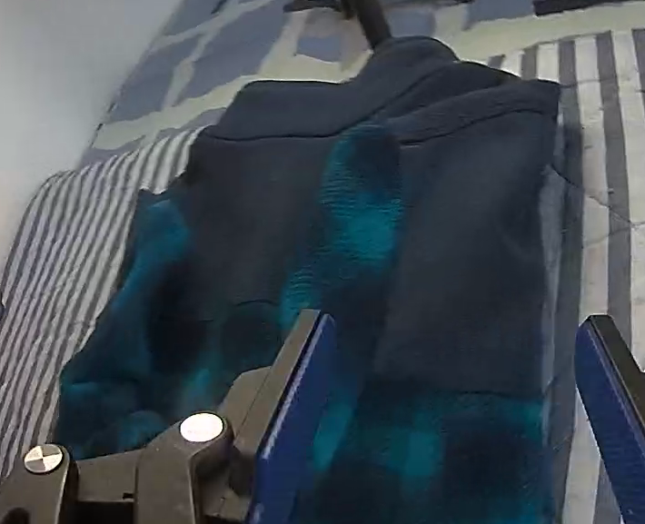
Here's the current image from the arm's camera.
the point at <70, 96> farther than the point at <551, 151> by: 39 cm
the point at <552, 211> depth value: 23 cm
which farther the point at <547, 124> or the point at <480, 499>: the point at <547, 124>
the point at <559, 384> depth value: 20 cm
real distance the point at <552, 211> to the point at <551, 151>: 3 cm
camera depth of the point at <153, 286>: 31 cm
